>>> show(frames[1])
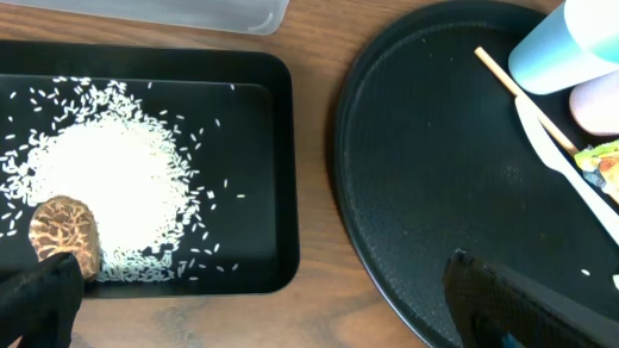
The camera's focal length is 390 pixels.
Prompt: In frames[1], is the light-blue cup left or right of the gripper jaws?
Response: right

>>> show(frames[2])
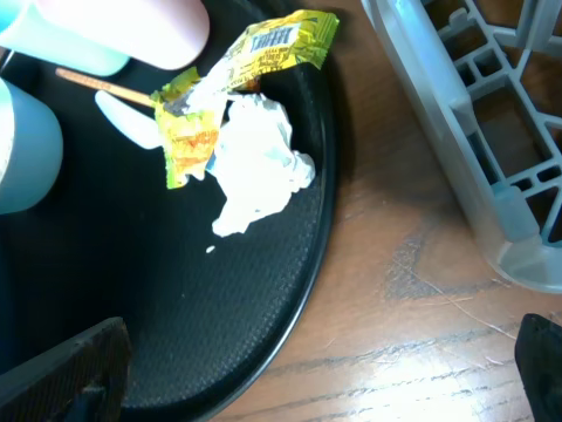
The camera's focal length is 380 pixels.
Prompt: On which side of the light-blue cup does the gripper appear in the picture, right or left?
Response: right

